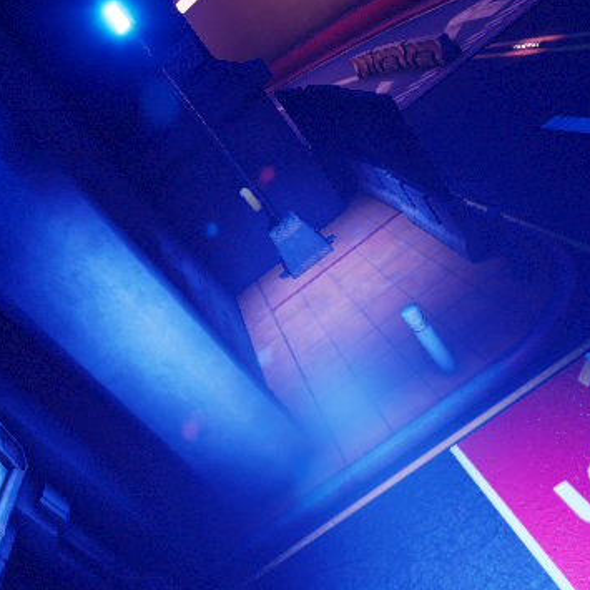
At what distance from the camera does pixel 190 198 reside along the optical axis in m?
11.7

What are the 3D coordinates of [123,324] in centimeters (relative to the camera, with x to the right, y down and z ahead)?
(-192, 33, 573)

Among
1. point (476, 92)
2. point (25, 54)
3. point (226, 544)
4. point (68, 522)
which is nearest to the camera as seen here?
point (68, 522)

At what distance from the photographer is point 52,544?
5.40m

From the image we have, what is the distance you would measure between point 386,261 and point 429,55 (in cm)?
1081

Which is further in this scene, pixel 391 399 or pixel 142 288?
pixel 391 399

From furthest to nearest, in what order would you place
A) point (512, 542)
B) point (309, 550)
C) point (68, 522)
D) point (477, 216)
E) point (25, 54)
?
point (25, 54) → point (477, 216) → point (309, 550) → point (68, 522) → point (512, 542)

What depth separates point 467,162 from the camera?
11315mm

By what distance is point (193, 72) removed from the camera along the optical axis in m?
11.2

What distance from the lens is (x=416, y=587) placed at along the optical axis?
5.35 metres

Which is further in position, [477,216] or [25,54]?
[25,54]

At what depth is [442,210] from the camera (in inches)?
318

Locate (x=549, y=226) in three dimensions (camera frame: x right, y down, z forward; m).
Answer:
(3.66, -1.01, 8.25)

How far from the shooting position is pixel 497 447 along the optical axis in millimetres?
5995

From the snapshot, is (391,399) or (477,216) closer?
(391,399)

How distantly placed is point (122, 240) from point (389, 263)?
5.35m

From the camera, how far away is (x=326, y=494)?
6604mm

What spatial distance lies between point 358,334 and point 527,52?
960cm

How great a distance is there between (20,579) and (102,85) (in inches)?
369

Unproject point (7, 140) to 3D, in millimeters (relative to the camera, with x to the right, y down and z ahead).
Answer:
(-3008, -1617, 5207)

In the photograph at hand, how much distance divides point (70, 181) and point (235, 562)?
16.4ft

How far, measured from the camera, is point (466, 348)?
7.08 metres

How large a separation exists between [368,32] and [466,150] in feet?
69.1
